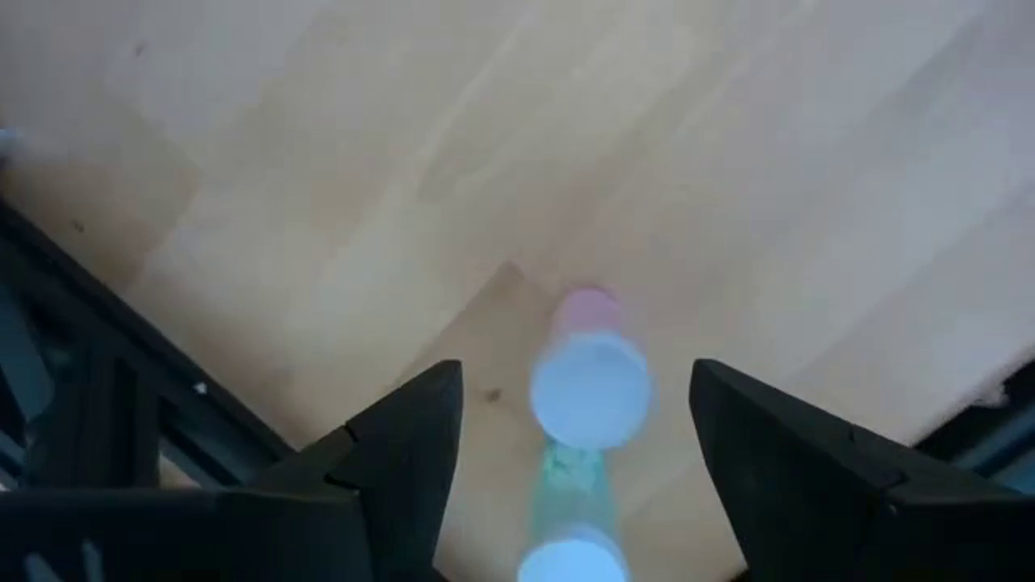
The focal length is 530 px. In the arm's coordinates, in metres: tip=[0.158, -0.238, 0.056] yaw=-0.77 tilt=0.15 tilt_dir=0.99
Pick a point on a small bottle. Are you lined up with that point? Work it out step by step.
Small bottle: pixel (591, 374)
Spot straight below the gripper: (570, 386)
Offset right in the image ≈ 0.004 m
Offset up in the image ≈ 0.003 m
Image right, in the arm's axes = (cos(yaw), sin(yaw)) = (cos(-0.77), sin(-0.77)) = (0.718, -0.696)
Image up, in the arm's axes = (-sin(yaw), cos(yaw)) = (0.696, 0.718)
Move = offset right · image right + offset up · image up = 0.004 · (0.718, -0.696) + 0.003 · (0.696, 0.718) = (0.005, -0.001) m
Goal = tip + move = (0.158, -0.238) + (0.005, -0.001) = (0.163, -0.239) m
Length of the move = √(0.005² + (-0.001)²) = 0.005 m
Lined up (within 0.02 m)? 0.005 < 0.02, so yes
